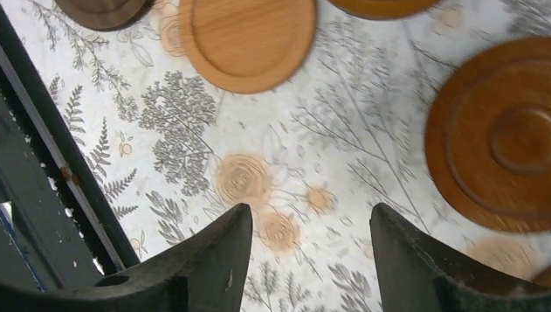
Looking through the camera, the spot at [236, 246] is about 122 millimeters away.
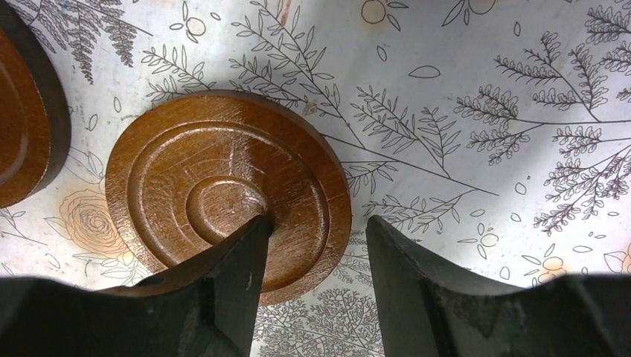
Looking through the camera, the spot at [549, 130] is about 129 millimeters away.
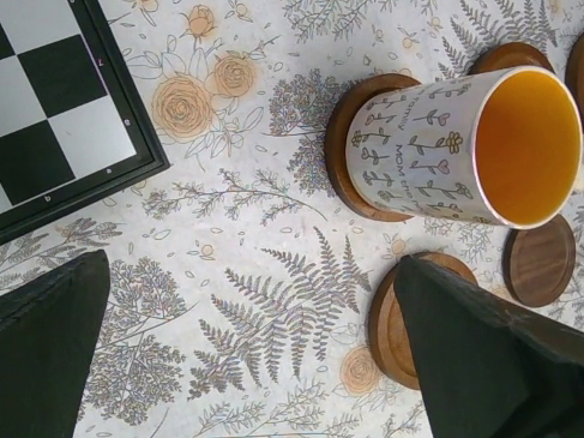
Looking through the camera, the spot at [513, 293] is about 469 millimeters away.
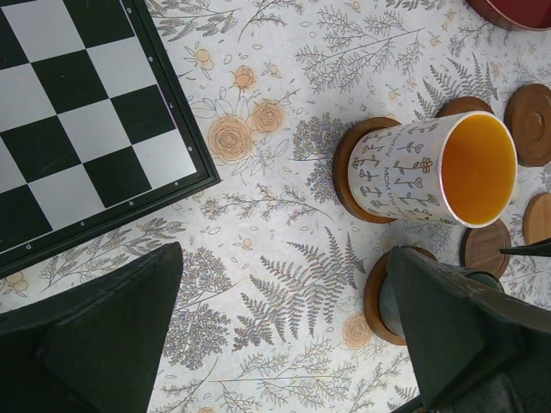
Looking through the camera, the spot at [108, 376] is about 92 millimeters away.
